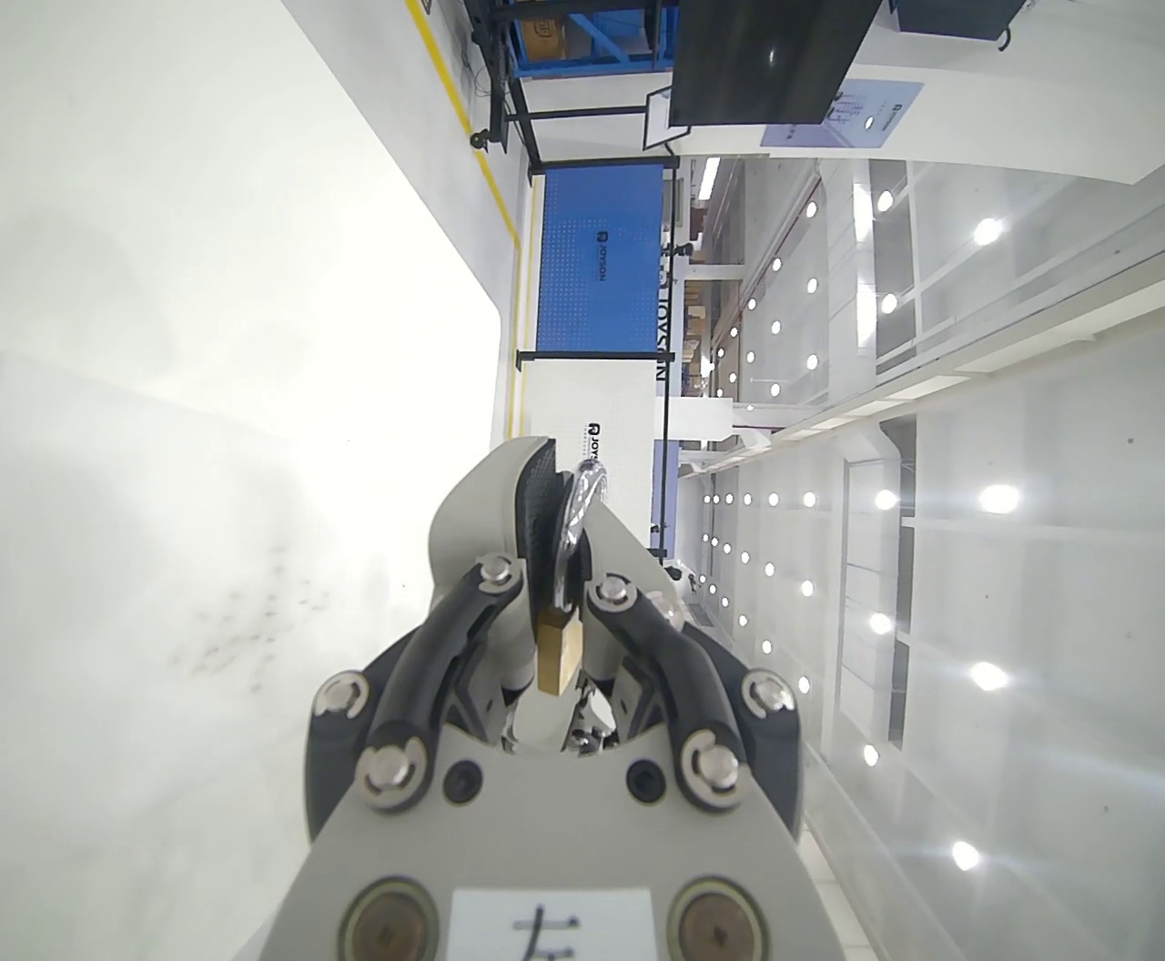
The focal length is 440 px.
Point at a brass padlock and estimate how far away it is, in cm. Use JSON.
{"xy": [560, 632], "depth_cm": 11.7}
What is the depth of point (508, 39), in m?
2.206
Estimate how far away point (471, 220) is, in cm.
226.0
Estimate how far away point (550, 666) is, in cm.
11.7
